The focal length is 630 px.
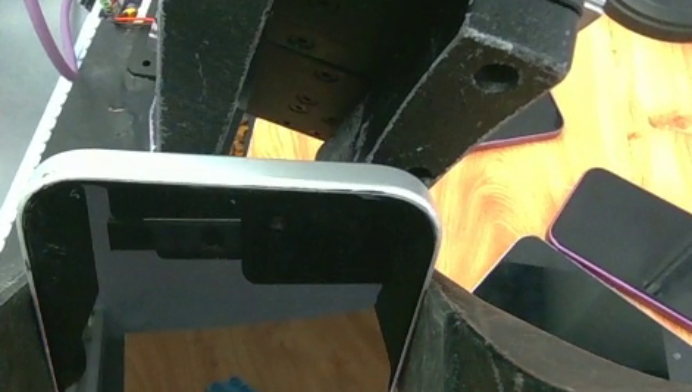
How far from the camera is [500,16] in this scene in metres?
0.11

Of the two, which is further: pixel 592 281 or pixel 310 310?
pixel 592 281

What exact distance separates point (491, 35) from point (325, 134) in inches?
2.94

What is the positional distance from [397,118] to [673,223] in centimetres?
35.0

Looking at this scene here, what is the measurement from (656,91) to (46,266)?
471 millimetres

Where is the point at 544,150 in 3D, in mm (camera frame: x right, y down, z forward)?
(131, -31, 448)

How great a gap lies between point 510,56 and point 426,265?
3.8 centimetres

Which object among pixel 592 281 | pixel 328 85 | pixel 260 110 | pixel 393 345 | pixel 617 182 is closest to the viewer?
pixel 393 345

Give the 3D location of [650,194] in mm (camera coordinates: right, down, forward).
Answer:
(190, -1, 429)

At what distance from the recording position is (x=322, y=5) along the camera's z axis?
126 mm

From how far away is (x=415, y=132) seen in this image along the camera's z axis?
12.9cm

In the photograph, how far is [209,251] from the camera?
0.348 ft

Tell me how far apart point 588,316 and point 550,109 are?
5.88 inches

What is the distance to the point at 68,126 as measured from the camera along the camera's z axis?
1.390ft

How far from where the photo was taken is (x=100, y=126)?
42.6 cm

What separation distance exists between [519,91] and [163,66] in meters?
0.07

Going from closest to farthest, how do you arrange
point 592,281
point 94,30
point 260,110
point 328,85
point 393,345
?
point 393,345, point 328,85, point 260,110, point 592,281, point 94,30

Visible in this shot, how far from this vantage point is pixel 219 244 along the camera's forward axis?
10.6 centimetres

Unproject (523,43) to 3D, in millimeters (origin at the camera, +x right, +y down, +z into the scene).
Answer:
(29, -25, 109)

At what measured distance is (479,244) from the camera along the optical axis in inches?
16.08

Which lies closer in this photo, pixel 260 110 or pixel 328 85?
pixel 328 85

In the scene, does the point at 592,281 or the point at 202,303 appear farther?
the point at 592,281

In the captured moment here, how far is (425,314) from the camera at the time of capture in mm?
116
